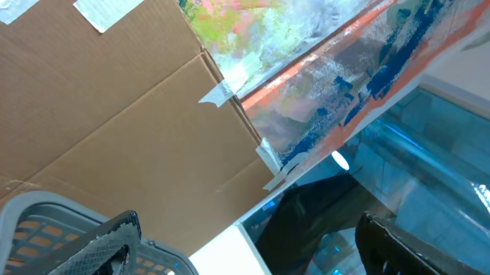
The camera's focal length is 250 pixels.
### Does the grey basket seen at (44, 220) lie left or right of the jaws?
Left.

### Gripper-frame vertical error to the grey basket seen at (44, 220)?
It's 19.4 centimetres down.

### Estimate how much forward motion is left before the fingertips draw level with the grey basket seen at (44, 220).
Roughly 19.7 centimetres ahead of the tips.

